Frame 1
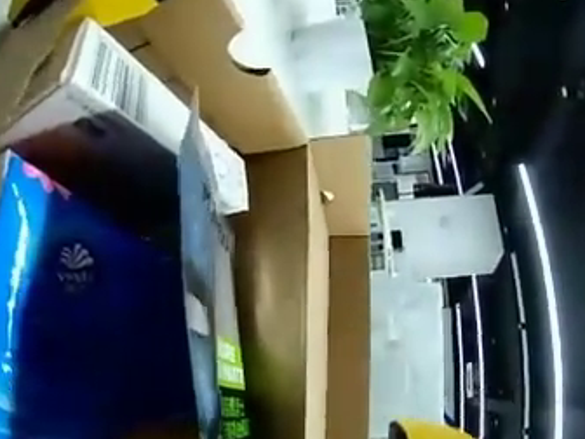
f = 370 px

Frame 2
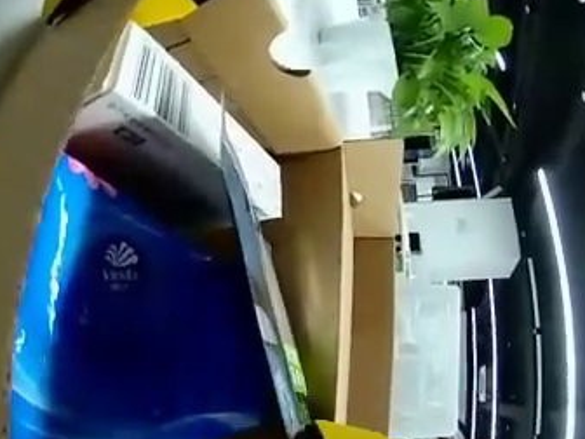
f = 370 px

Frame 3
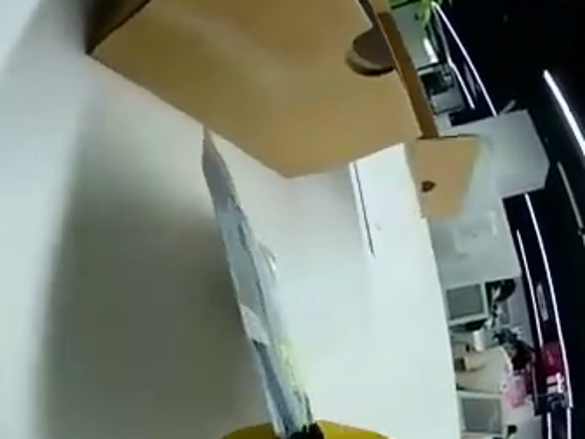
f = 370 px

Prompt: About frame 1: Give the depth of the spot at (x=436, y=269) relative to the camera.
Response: The depth is 5.08 meters.

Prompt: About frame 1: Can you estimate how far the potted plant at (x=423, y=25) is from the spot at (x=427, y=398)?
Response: My estimate is 0.94 meters.

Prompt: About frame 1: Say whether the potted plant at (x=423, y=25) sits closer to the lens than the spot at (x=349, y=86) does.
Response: yes

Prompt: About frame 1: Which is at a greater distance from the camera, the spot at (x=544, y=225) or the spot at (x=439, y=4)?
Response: The spot at (x=544, y=225), it's more distant.

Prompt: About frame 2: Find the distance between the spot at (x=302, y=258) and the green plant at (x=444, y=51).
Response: Around 0.52 meters, point to point.

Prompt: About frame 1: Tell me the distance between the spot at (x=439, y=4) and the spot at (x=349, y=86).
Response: Looks like 0.23 meters.

